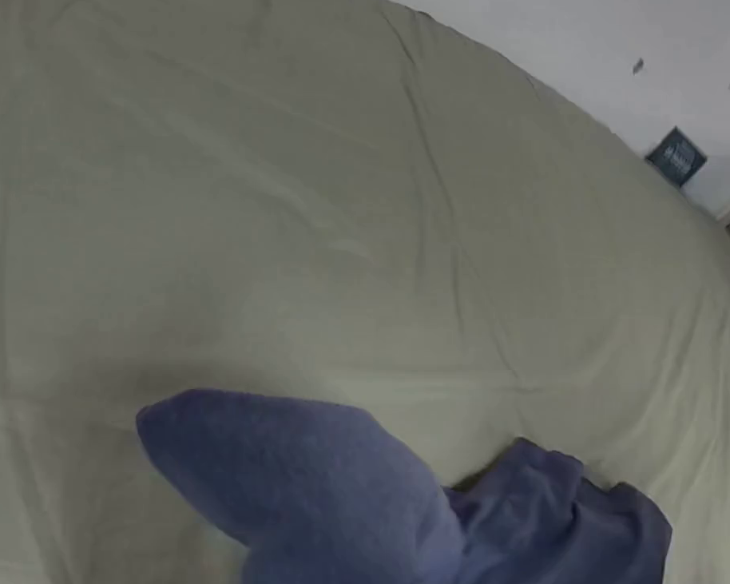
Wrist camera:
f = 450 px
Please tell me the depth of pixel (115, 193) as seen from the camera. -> From where the picture was taken, pixel (115, 193) is about 29.5 cm away.
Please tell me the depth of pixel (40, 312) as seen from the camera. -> From where the picture was taken, pixel (40, 312) is about 22.8 cm away.
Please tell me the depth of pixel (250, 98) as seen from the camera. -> From where the picture was taken, pixel (250, 98) is about 41.8 cm away.
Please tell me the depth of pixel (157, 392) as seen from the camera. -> From where the picture was taken, pixel (157, 392) is about 23.5 cm away.
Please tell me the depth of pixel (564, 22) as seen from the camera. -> From where the picture was taken, pixel (564, 22) is about 93.1 cm away.
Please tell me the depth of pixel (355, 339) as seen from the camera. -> From where the picture was taken, pixel (355, 339) is about 31.2 cm away.
